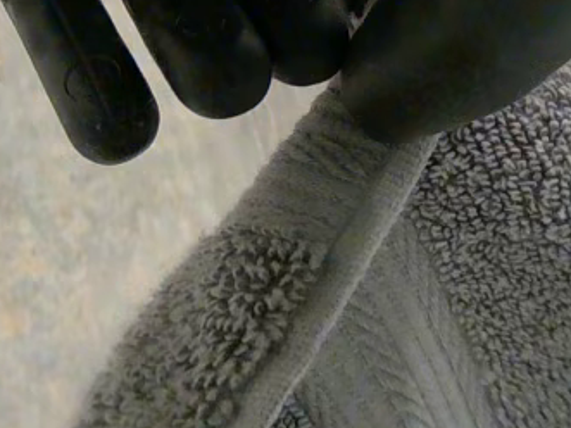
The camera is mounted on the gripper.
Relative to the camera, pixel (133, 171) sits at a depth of 701 millimetres.
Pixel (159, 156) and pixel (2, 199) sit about 156 millimetres from each other.
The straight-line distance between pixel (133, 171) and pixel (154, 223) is 58 millimetres.
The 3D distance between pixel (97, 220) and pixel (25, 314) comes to 113 millimetres.
